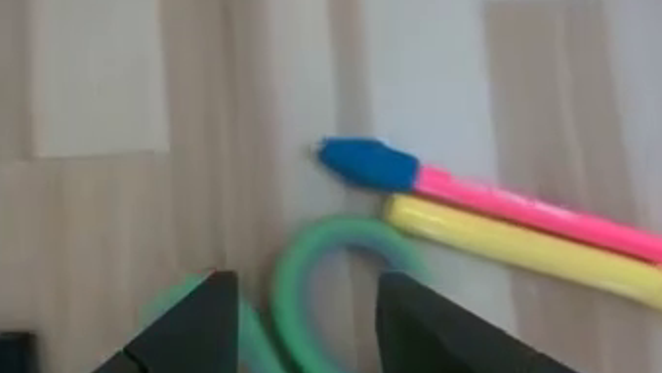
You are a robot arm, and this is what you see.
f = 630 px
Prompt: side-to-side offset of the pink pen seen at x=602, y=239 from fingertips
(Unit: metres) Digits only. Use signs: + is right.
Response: 0.08

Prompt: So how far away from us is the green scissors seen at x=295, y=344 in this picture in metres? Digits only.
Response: 0.16

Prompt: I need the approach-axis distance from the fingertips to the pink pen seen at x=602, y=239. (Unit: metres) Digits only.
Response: 0.06

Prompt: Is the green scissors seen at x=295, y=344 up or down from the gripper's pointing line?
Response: down

